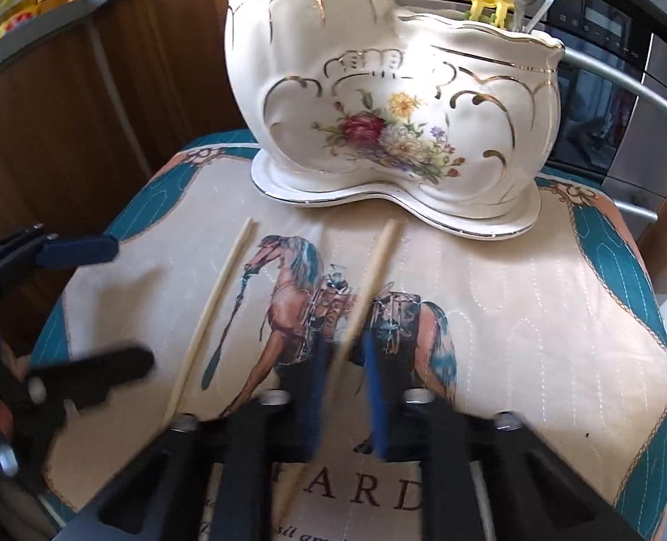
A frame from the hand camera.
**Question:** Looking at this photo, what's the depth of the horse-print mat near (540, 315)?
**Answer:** 12.4 cm

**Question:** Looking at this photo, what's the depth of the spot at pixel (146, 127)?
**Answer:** 42.4 cm

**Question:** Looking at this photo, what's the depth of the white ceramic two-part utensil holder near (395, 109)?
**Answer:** 10.9 cm

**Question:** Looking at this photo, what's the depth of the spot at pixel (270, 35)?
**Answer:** 9.1 cm

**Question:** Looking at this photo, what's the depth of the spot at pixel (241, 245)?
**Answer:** 17.5 cm

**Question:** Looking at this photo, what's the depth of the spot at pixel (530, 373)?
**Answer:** 10.8 cm

